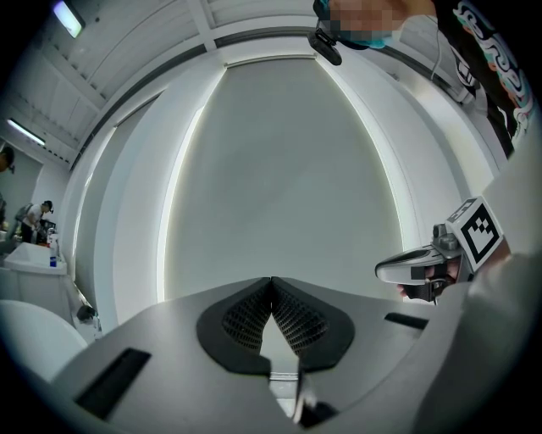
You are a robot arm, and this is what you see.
Which lies at the greater depth: the surface at (x=354, y=118) or the surface at (x=370, y=282)? Tell me briefly.
=> Looks like the surface at (x=354, y=118).
Which lies at the greater depth: the surface at (x=168, y=238) or the surface at (x=290, y=125)? Tell me briefly.
=> Looks like the surface at (x=290, y=125).
Which lies at the greater depth: the surface at (x=339, y=229) or the surface at (x=273, y=167)? Tell me briefly.
=> Looks like the surface at (x=273, y=167).
How far does the camera sit from the surface at (x=367, y=218)? Tell me briefly.
=> Roughly 33.2 centimeters.
